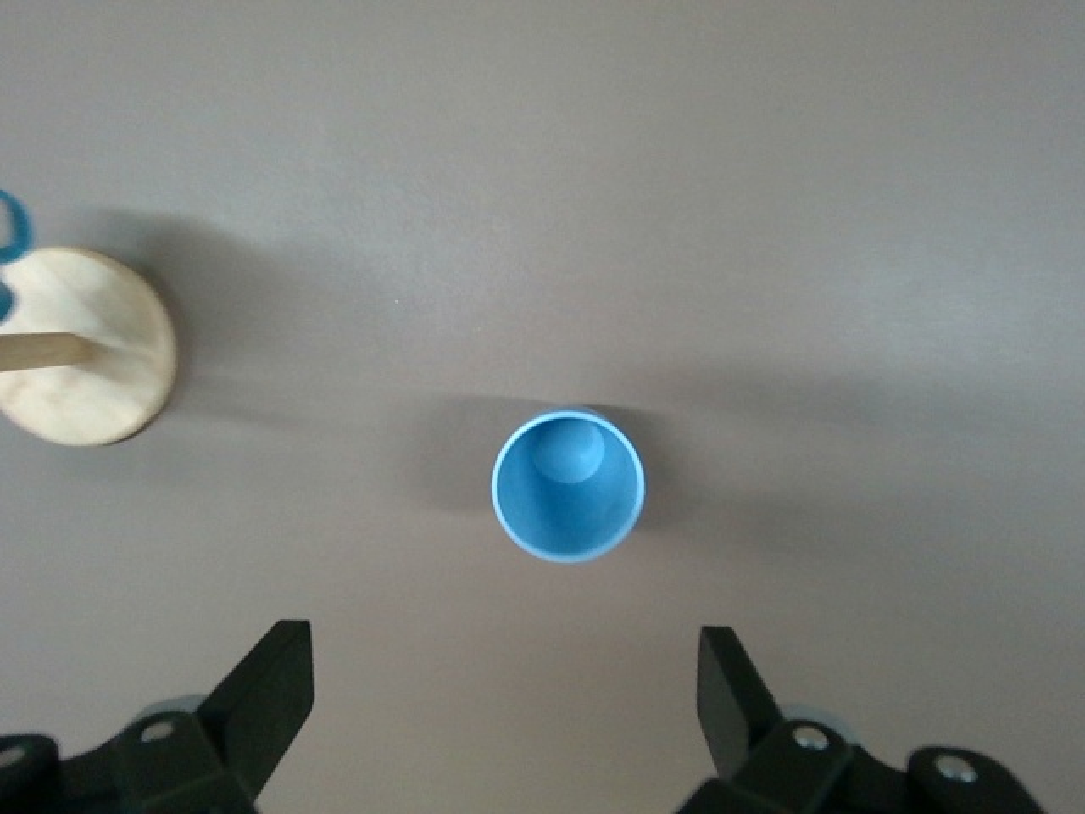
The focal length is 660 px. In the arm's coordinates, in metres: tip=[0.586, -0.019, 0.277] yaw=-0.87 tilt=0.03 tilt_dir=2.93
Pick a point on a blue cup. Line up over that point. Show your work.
Blue cup: pixel (567, 487)
Going straight down, the gripper lands at: (544, 461)
Offset right in the image ≈ 0.015 m
Offset up in the image ≈ -0.016 m
Image right, in the arm's axes = (cos(yaw), sin(yaw)) = (cos(-0.87), sin(-0.87)) = (0.645, -0.764)
Image up, in the arm's axes = (-sin(yaw), cos(yaw)) = (0.764, 0.645)
Move = offset right × image right + offset up × image up = 0.015 × (0.645, -0.764) + (-0.016) × (0.764, 0.645) = (-0.003, -0.022) m
Target = tip + move = (0.586, -0.019) + (-0.003, -0.022) = (0.583, -0.041) m
Length of the move = √((-0.003)² + (-0.022)²) = 0.022 m
Already lined up (within 0.02 m)? 0.022 ≥ 0.02, so no
